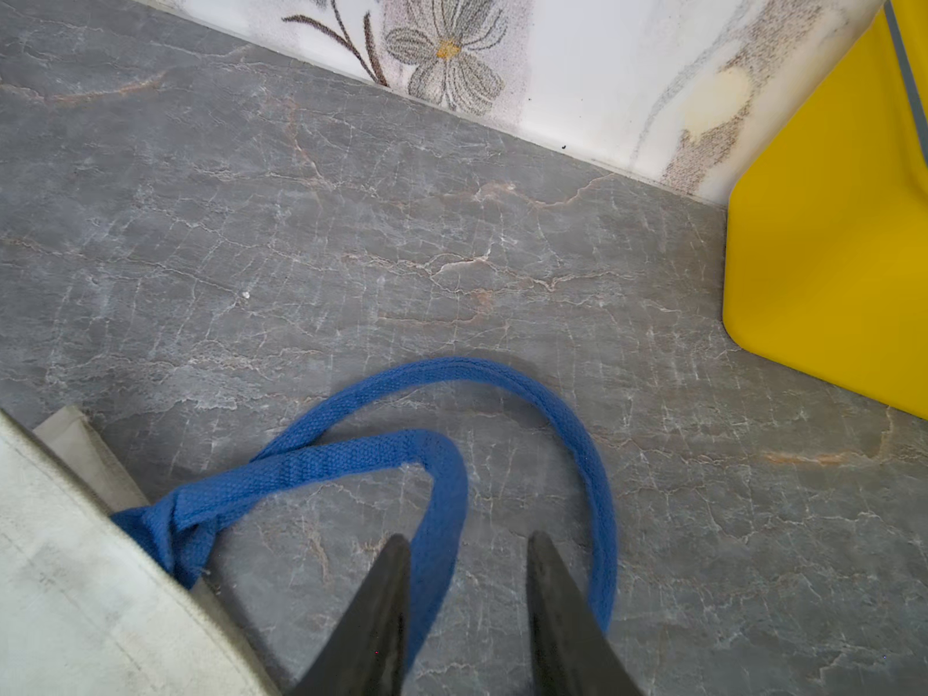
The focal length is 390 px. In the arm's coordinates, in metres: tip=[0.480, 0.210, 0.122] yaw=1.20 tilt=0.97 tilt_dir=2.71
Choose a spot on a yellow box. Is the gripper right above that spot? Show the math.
Yellow box: pixel (868, 276)
Spot straight below the gripper: (443, 565)
Gap right in the picture ≈ 0.190 m
Gap up in the picture ≈ 0.111 m
Picture right, in the arm's axes = (cos(yaw), sin(yaw)) = (cos(1.20), sin(1.20)) = (0.362, 0.932)
Picture up, in the arm's axes = (-sin(yaw), cos(yaw)) = (-0.932, 0.362)
Move = gap right × picture right + gap up × picture up = 0.190 × (0.362, 0.932) + 0.111 × (-0.932, 0.362) = (-0.035, 0.217) m
Target = tip + move = (0.480, 0.210) + (-0.035, 0.217) = (0.445, 0.427) m
Distance to move = √((-0.035)² + 0.217²) = 0.220 m
Lined up (within 0.02 m)? 0.220 ≥ 0.02, so no
